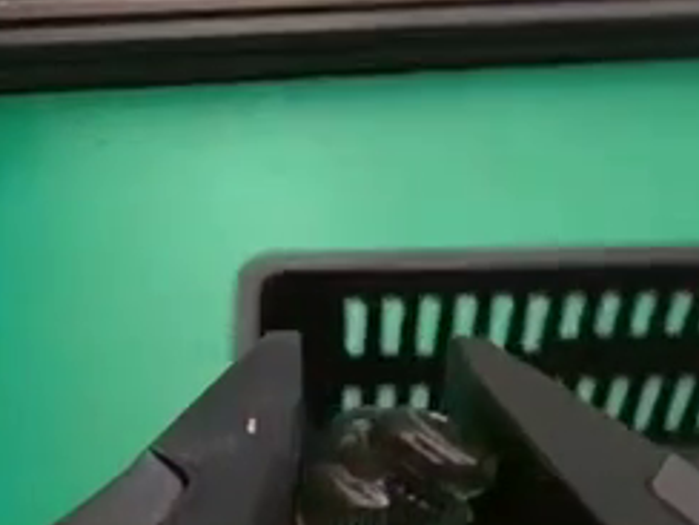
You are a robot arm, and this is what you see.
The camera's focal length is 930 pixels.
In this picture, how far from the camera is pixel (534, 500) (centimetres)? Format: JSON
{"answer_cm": 7.9}
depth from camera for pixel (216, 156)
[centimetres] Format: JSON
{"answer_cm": 27.1}
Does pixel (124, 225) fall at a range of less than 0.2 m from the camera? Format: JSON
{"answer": false}
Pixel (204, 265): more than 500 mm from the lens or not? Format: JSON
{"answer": false}
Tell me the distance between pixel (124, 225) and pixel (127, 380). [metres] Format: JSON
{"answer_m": 0.050}
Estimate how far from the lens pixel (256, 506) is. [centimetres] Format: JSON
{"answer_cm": 6.8}
